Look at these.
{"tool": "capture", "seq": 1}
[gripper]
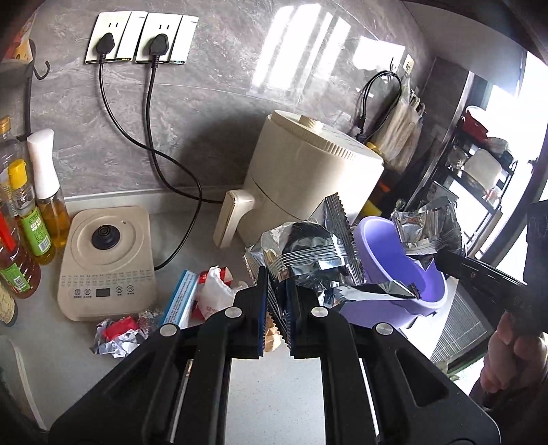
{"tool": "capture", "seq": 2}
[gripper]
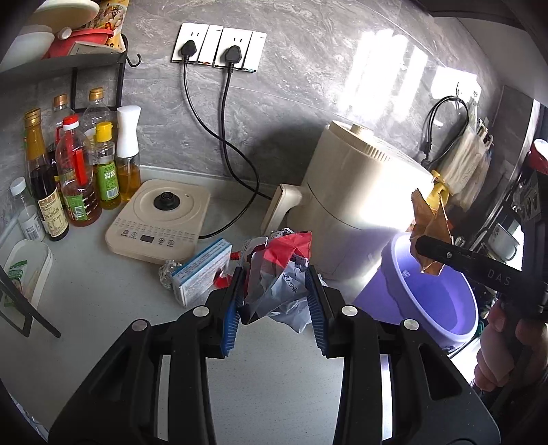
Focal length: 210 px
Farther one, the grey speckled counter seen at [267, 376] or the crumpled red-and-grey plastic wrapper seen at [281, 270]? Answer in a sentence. Comparing the crumpled red-and-grey plastic wrapper seen at [281, 270] and the grey speckled counter seen at [267, 376], the more distant object is the grey speckled counter.
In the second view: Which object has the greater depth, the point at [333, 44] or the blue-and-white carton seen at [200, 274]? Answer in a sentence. Between the point at [333, 44] and the blue-and-white carton seen at [200, 274], the one lying at greater depth is the point at [333, 44].
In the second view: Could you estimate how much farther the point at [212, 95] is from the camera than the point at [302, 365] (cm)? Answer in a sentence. Taking the point at [302, 365] as the reference, the point at [212, 95] is farther away by 11.6 centimetres.
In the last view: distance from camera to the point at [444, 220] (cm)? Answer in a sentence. The z-distance from the camera to the point at [444, 220] is 14.4 centimetres.
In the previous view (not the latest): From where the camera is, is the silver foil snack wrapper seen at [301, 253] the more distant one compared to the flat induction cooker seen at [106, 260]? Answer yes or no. No
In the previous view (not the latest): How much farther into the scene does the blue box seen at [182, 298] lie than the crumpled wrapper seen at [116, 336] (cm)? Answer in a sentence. The blue box seen at [182, 298] is farther from the camera than the crumpled wrapper seen at [116, 336] by 6.8 centimetres.
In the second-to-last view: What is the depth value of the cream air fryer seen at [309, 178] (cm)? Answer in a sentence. Along the camera's viewing axis, the cream air fryer seen at [309, 178] is 27.7 centimetres out.
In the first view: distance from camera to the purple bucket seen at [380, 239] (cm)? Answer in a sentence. The camera sees the purple bucket seen at [380, 239] at a depth of 36.2 centimetres.
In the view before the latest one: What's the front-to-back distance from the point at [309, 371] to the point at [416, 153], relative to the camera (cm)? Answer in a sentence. Relative to the camera, the point at [416, 153] is deeper than the point at [309, 371] by 41.8 centimetres.
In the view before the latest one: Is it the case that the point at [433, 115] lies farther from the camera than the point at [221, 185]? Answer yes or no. Yes
